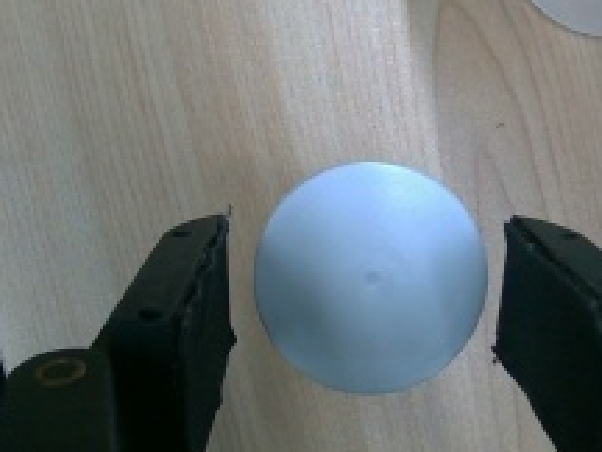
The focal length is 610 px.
If you stretched a string from the small round-topped white bottle at (369, 274) straight to the spot at pixel (586, 101), how long would it be in m? Digits only. -> 0.098
If you stretched a string from the spot at pixel (455, 118) straight to the spot at pixel (43, 319), how long would it be in m? Digits only. -> 0.117
If you stretched a string from the spot at pixel (255, 34) straight to the spot at pixel (416, 336), how long would it be in m? Digits only. -> 0.092
